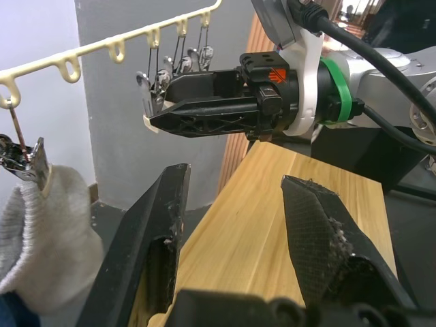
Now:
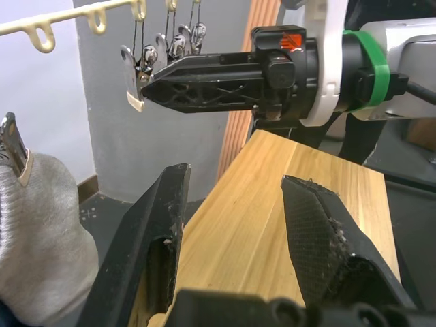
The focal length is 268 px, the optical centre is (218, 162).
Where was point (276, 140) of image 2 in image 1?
[276, 150]
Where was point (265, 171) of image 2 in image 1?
[266, 181]
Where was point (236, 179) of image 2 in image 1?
[237, 189]
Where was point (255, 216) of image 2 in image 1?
[257, 226]
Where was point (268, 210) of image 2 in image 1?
[270, 220]
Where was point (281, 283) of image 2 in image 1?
[284, 291]
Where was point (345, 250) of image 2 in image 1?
on the gripper
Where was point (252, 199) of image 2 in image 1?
[254, 209]
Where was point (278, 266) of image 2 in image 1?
[280, 276]
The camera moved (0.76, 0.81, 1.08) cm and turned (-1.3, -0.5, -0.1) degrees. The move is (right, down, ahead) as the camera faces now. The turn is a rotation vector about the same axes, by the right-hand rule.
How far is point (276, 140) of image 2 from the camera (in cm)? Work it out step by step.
In image 1: (276, 150)
Lens distortion: small
Without the rotation = (276, 150) rotated by (1.3, 0.5, 0.1) degrees = (279, 144)
Shift in y = 144 - 140 = 4 px, too small to triangulate
Depth ≈ 58.3 cm
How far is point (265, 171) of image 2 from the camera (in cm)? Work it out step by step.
In image 1: (266, 181)
Lens distortion: small
Without the rotation = (266, 181) rotated by (1.3, 0.5, 0.1) degrees = (268, 175)
Shift in y = 175 - 171 = 4 px, too small to triangulate
Depth ≈ 49.2 cm
